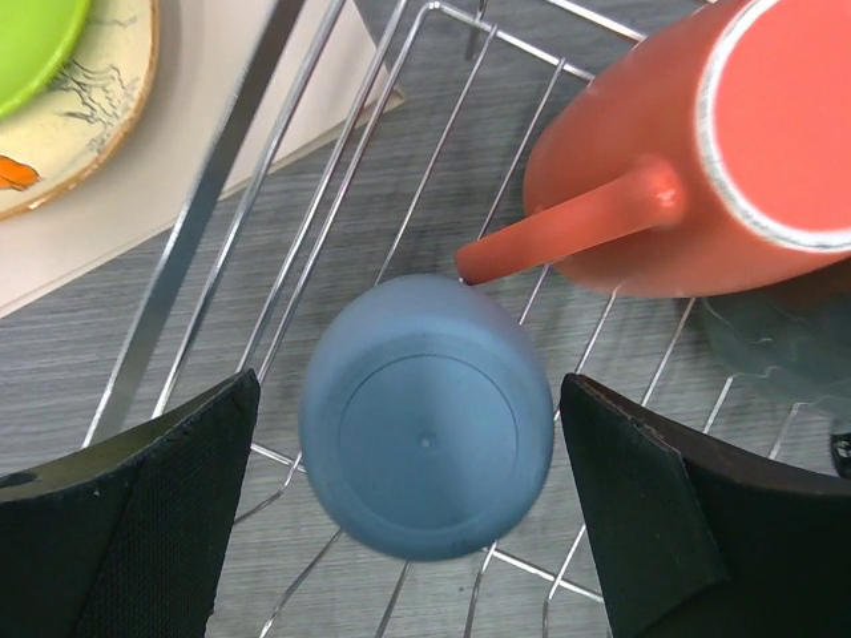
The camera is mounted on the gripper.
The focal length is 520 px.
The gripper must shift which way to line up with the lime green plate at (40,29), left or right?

left

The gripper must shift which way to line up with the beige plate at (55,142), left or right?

left

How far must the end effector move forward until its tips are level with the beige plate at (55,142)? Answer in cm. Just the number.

11.5

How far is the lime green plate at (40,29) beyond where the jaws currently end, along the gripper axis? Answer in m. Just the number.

0.139

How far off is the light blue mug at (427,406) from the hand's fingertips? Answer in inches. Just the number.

1.8

